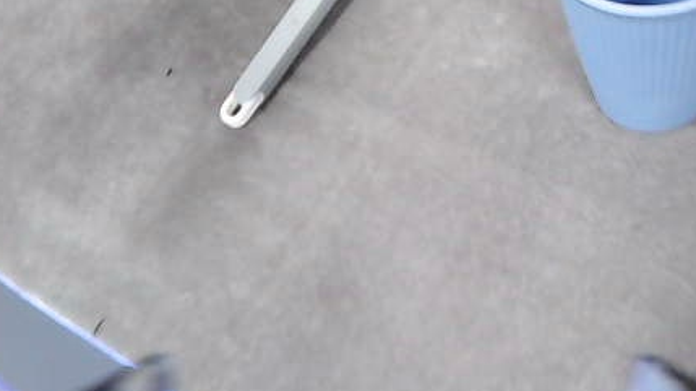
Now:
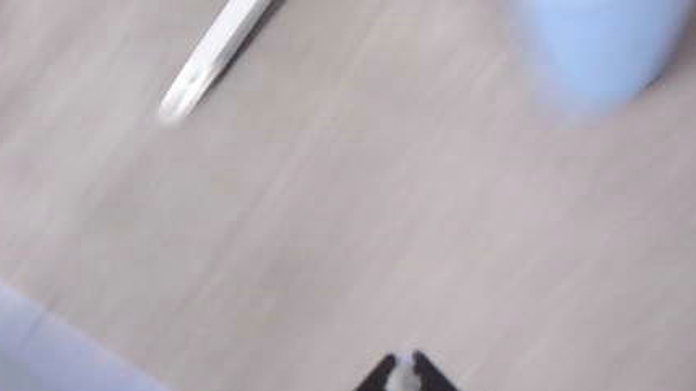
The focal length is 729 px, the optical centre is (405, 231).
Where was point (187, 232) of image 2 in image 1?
[232, 258]
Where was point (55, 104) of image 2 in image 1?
[103, 130]
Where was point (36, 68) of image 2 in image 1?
[84, 95]
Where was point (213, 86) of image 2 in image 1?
[257, 112]
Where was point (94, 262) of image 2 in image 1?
[141, 287]
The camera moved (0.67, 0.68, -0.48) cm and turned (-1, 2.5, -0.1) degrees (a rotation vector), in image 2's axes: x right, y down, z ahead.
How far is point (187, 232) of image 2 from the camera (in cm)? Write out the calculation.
In image 1: (232, 258)
Lens distortion: small
Corrected for the turn = (232, 258) rotated by (1, -2.5, 0.1) degrees = (198, 245)
Shift in y = 245 - 232 = 13 px
Pixels from centre = 245 - 231 = 14 px
Depth = (focal length · move down - pixels from centre · move ahead) / shift = (729 · 0.68 - 14 · (-0.48)) / 13 = (495.72 - (-6.72)) / 13 = 502.44 / 13 = 38.6 cm
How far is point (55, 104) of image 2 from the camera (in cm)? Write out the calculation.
In image 1: (103, 130)
Lens distortion: small
Corrected for the turn = (103, 130) rotated by (1, -2.5, 0.1) degrees = (64, 114)
Shift in y = 114 - 104 = 10 px
Pixels from centre = 114 - 231 = -117 px
Depth = (focal length · move down - pixels from centre · move ahead) / shift = (729 · 0.68 - (-117) · (-0.48)) / 10 = (495.72 - 56.16) / 10 = 439.56 / 10 = 44.0 cm
